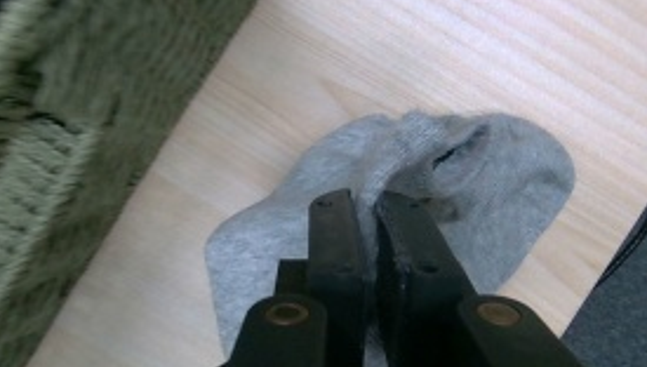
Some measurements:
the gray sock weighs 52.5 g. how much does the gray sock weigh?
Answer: the gray sock weighs 52.5 g.
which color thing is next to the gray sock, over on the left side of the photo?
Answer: green
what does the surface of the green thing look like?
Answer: it has a chunky, ribbed, woven-looking texture.
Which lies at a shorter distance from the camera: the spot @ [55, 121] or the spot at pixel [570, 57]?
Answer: the spot @ [55, 121]
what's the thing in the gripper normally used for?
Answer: it's a sock, so it's worn on a foot to keep it warm and comfy.
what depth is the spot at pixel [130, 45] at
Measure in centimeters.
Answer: 13.7 cm
